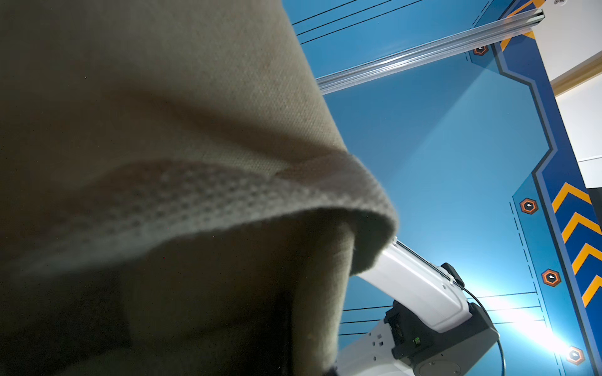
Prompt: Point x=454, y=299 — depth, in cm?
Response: approx. 25.7cm

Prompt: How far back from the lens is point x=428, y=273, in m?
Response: approx. 0.262m

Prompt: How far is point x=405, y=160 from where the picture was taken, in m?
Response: approx. 0.724m

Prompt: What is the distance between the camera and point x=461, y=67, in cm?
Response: approx. 70.6cm

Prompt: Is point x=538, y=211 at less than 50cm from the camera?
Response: no

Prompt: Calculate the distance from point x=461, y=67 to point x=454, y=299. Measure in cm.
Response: approx. 76.8cm

